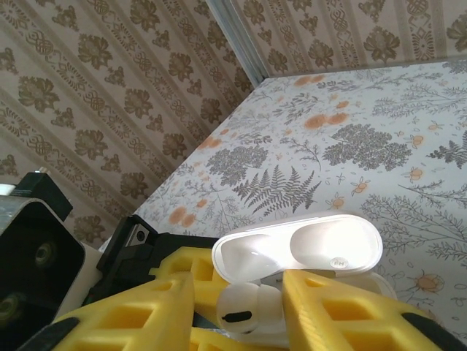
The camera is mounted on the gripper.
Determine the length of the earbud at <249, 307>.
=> 21 millimeters
